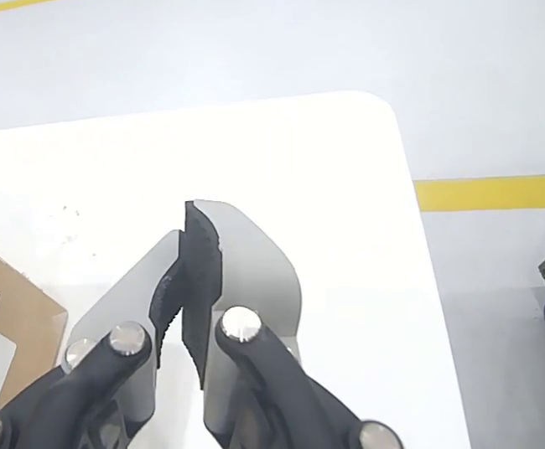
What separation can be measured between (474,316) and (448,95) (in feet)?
2.13

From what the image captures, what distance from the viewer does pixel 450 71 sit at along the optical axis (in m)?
1.29

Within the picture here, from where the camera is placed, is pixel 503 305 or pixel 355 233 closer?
pixel 355 233

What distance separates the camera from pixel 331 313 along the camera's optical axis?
12.64 inches

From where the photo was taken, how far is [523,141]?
1.13 m

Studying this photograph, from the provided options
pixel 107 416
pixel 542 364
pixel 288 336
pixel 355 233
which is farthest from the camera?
pixel 542 364

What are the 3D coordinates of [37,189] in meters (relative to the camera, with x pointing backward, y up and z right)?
(-0.423, 0.041, -0.273)

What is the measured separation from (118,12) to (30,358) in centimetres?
185.2

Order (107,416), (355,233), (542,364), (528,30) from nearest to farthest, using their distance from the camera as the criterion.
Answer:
(107,416)
(355,233)
(542,364)
(528,30)

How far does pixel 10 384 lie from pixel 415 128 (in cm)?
115.8

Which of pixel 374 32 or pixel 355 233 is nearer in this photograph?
pixel 355 233

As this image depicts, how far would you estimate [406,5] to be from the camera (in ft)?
4.82

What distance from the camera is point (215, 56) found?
1.46 metres

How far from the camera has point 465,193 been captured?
3.500 ft

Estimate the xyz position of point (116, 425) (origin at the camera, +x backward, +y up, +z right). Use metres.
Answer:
(-0.078, -0.043, -0.032)

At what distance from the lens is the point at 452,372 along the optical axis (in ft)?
0.96

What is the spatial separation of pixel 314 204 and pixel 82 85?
145.8 centimetres

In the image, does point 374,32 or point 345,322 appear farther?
point 374,32

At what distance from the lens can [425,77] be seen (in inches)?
50.59

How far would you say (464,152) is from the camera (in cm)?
113.3

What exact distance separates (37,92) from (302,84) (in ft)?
3.49

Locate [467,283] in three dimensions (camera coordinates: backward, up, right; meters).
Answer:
(-0.955, -0.131, 0.418)

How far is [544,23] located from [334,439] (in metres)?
1.66
